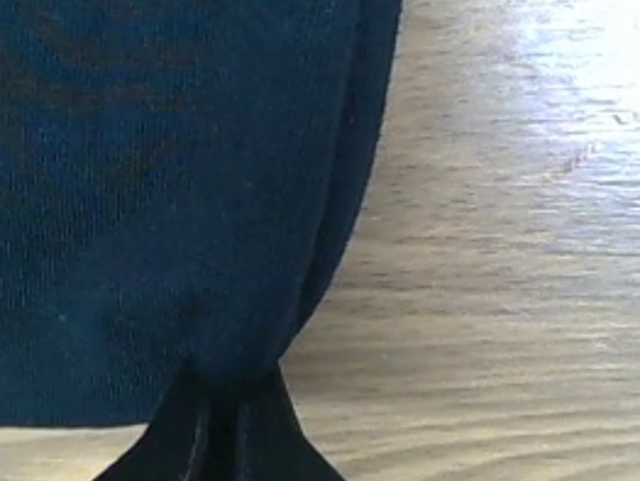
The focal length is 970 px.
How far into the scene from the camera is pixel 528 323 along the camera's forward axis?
147 millimetres

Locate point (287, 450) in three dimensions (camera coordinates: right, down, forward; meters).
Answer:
(-0.004, 0.023, 0.105)

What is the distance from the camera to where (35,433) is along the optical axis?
164 millimetres

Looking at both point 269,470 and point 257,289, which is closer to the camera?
point 269,470

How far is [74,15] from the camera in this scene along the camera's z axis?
0.415ft

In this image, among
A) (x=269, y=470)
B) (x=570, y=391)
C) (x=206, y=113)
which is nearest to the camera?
(x=269, y=470)

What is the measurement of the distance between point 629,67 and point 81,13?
72mm

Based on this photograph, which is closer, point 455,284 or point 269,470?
point 269,470

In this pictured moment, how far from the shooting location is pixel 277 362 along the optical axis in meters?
0.148

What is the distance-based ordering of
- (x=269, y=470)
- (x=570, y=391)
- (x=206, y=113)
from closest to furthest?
(x=269, y=470), (x=206, y=113), (x=570, y=391)

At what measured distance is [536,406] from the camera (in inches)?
6.10

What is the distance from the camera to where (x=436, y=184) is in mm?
137

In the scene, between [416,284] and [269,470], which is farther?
[416,284]

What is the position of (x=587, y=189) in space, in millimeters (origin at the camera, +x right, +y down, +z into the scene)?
(37, -7, 136)

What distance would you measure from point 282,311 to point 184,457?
0.042 m

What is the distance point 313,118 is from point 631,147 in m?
0.043

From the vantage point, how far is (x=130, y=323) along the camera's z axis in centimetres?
14.4

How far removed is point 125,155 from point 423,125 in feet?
0.135

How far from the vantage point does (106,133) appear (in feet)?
0.434

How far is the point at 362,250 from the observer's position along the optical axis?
143mm

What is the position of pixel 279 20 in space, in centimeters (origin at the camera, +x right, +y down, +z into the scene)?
(-0.5, -2.8, 12.5)

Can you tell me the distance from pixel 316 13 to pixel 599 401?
2.99 inches
